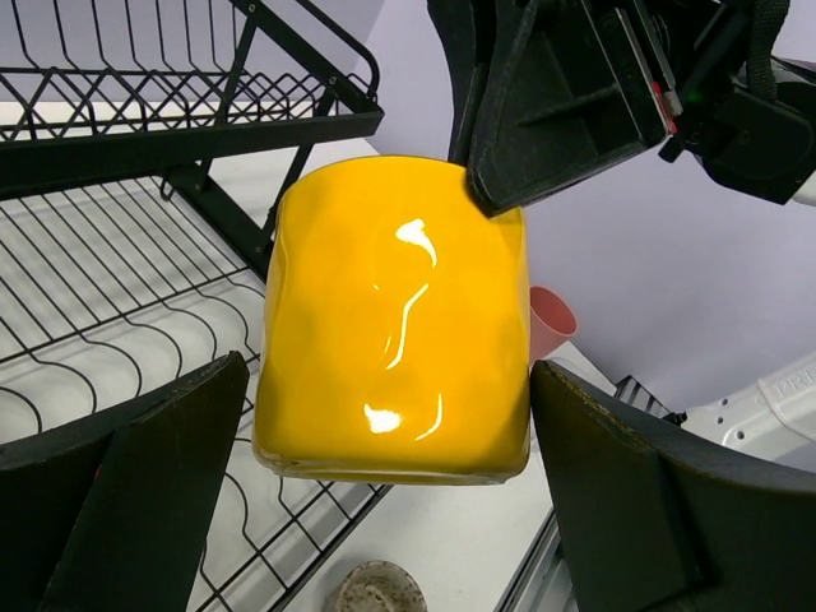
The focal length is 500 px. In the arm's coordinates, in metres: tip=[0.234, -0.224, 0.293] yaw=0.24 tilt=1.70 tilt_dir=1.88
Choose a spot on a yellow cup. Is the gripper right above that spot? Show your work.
Yellow cup: pixel (398, 313)
Spot straight below the gripper: (386, 368)
Offset right in the image ~ -0.010 m (measured in the arm's xy plane; from this camera angle, the point appears right of the landing spot)
Offset up in the image ~ -0.007 m (measured in the arm's xy plane; from this camera angle, the point appears above the landing spot)
Image right, in the arm's axes = (cos(yaw), sin(yaw)) = (cos(0.24), sin(0.24)) = (0.971, 0.238)
Image up, in the arm's axes = (-sin(yaw), cos(yaw)) = (-0.238, 0.971)
Move = offset right * image right + offset up * image up = -0.010 * (0.971, 0.238) + (-0.007) * (-0.238, 0.971) = (-0.008, -0.009) m
New position = tip + move = (0.234, -0.224) + (-0.008, -0.009) = (0.226, -0.233) m
Length of the move = sqrt((-0.008)**2 + (-0.009)**2) = 0.012 m
Lined up (within 0.02 m)? 0.012 < 0.02, so yes
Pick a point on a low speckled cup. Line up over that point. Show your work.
Low speckled cup: pixel (378, 585)
Spot straight below the gripper: (386, 368)
Offset right in the image ~ 0.129 m
Offset up in the image ~ 0.044 m (measured in the arm's xy plane; from this camera angle, the point appears below the landing spot)
Image right, in the arm's axes = (cos(yaw), sin(yaw)) = (cos(0.24), sin(0.24)) = (0.971, 0.238)
Image up, in the arm's axes = (-sin(yaw), cos(yaw)) = (-0.238, 0.971)
Move = offset right * image right + offset up * image up = 0.129 * (0.971, 0.238) + 0.044 * (-0.238, 0.971) = (0.115, 0.073) m
New position = tip + move = (0.234, -0.224) + (0.115, 0.073) = (0.349, -0.151) m
Length of the move = sqrt(0.115**2 + 0.073**2) = 0.136 m
Lined up before moving (within 0.02 m)? 0.136 >= 0.02, so no
